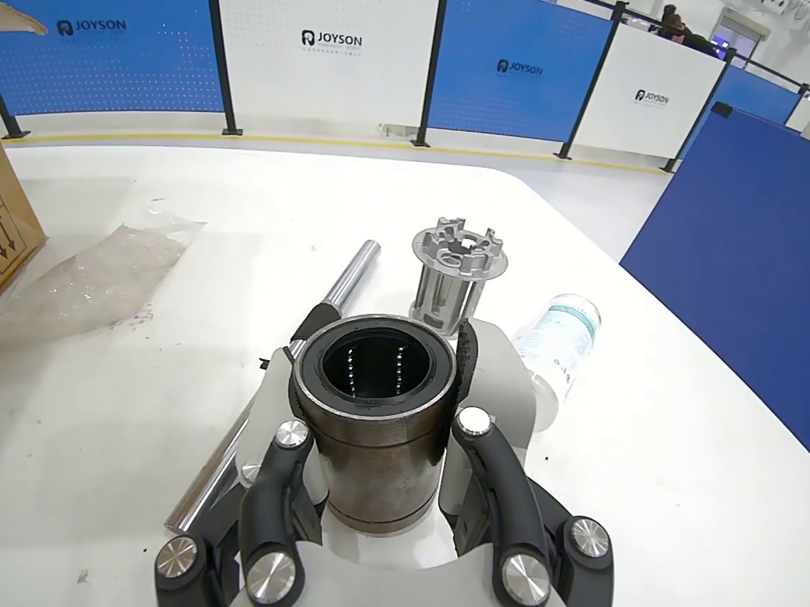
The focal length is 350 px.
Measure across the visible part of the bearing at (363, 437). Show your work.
Real span ≈ 7.6 cm
Endpoints: (344, 523), (391, 315)
Span in pixels = √((391 - 344)² + (523 - 315)²) = 213 px
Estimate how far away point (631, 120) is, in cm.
319.0
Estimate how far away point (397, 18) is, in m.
2.136
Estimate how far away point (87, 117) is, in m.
2.044
